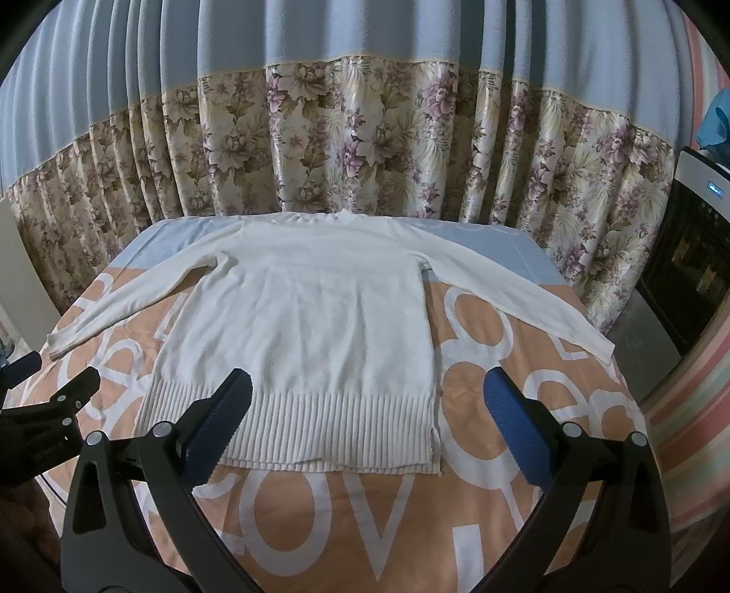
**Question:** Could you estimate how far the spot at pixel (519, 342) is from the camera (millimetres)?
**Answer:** Maybe 353 mm.

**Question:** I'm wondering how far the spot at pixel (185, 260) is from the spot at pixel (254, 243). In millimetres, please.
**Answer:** Roughly 152 mm in a straight line.

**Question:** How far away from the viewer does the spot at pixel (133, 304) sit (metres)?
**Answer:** Somewhere near 0.38 m.

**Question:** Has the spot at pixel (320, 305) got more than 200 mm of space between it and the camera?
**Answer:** yes

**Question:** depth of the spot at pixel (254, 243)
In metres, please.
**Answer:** The spot at pixel (254, 243) sits about 0.53 m away.

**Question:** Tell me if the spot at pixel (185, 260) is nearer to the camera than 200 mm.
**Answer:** no

